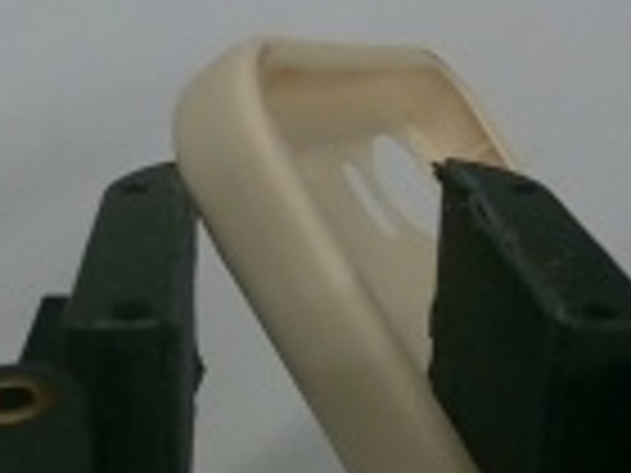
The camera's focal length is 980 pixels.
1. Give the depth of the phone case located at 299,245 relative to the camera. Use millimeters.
89
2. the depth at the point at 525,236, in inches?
3.5
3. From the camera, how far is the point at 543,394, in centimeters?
7.8
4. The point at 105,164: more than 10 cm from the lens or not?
Yep
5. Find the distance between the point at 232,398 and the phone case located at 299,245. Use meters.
0.142
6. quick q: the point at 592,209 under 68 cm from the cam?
Yep
